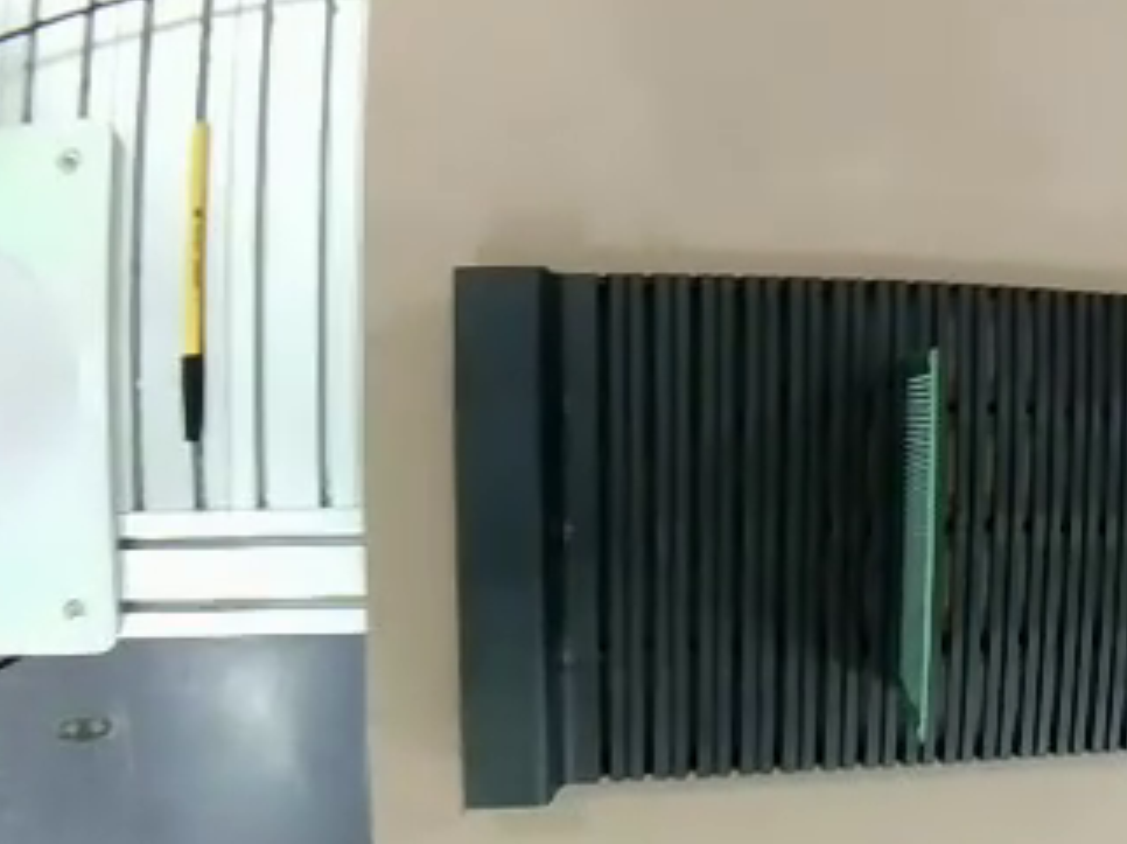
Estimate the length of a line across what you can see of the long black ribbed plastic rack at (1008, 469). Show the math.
Real size ≈ 17.7 cm
Edge pixels: (1008, 288), (1008, 758)
Size in the image = 758 - 288 = 470 px
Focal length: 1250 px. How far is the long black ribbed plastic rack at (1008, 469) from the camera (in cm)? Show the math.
Depth = focal length · real size / size in the image = 1250 · 17.7 / 470 = 47.1 cm
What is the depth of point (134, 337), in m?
0.536
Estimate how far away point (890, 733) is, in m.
0.457
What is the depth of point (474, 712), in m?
0.406
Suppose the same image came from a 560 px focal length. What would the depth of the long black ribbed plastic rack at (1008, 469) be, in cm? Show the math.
Depth = focal length · real size / size in the image = 560 · 17.7 / 470 = 21.1 cm
